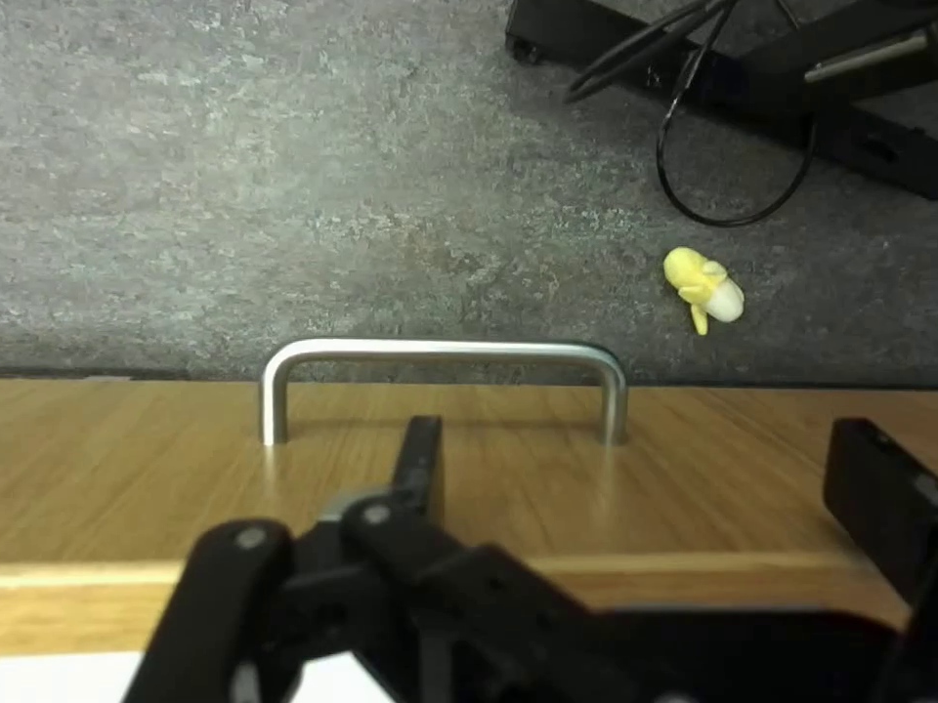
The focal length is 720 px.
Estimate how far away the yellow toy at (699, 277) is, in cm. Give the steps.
True size ≈ 11.4 cm
Endpoints: (682, 247), (725, 321)
Size in pixels = √((725 - 682)² + (321 - 247)²) = 86 px
Distance from the camera = focal length · true size / size in pixels = 720 · 11.4 / 86 = 95.4 cm
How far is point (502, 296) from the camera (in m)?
0.945
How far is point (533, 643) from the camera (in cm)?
8.2
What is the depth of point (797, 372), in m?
1.012
